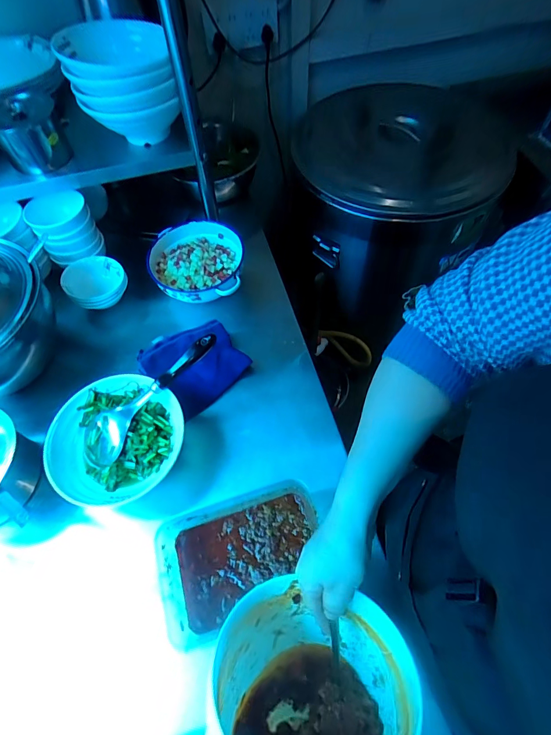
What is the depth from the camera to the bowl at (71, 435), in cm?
56.5
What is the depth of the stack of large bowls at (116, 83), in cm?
63.9
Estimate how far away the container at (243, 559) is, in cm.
49.4
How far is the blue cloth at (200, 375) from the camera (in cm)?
67.4
